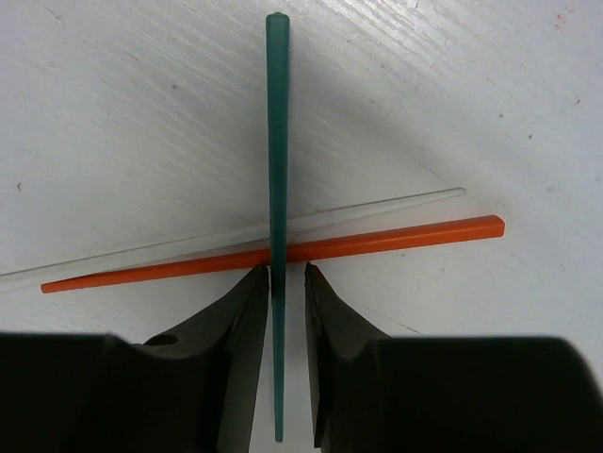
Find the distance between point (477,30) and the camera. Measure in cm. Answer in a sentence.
In camera coordinates, point (477,30) has a depth of 11.4 cm.
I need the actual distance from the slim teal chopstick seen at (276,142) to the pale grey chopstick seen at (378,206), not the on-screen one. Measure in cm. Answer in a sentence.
The distance separating the slim teal chopstick seen at (276,142) and the pale grey chopstick seen at (378,206) is roughly 4.5 cm.
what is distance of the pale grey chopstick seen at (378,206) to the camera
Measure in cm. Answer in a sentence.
The pale grey chopstick seen at (378,206) sits 14.1 cm from the camera.
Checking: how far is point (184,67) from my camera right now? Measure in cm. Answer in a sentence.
Point (184,67) sits 11.8 cm from the camera.
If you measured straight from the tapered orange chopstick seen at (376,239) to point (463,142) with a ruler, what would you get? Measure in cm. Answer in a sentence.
distance from the tapered orange chopstick seen at (376,239) to point (463,142) is roughly 4.7 cm
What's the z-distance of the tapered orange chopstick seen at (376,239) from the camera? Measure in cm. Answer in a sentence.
Along the camera's viewing axis, the tapered orange chopstick seen at (376,239) is 14.6 cm out.
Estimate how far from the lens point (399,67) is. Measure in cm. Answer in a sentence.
The estimated depth of point (399,67) from the camera is 11.8 cm.
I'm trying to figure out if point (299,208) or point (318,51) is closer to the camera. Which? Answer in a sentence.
Out of point (299,208) and point (318,51), closest to the camera is point (318,51).
